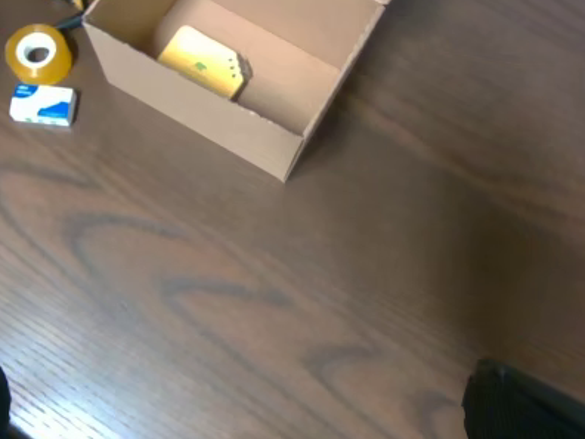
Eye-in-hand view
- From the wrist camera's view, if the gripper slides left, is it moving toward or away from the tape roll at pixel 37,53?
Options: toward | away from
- toward
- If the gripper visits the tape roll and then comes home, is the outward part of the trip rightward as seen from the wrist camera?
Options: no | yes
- no
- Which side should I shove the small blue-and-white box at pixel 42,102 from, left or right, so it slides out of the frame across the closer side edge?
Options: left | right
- right
